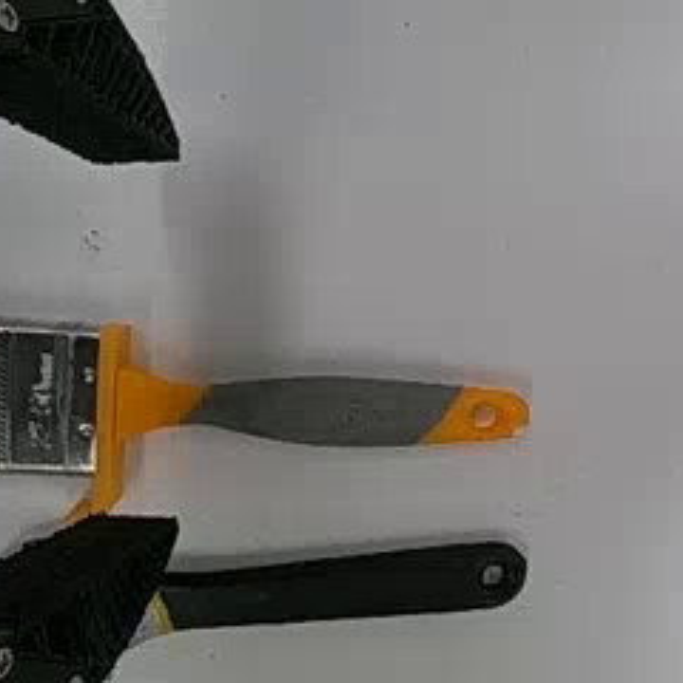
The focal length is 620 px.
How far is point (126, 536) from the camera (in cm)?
18.8
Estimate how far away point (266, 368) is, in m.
0.21
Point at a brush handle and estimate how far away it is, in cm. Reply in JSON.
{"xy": [317, 411], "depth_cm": 20.5}
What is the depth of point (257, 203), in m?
0.21
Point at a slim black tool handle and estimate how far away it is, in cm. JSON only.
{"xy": [462, 576], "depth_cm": 22.5}
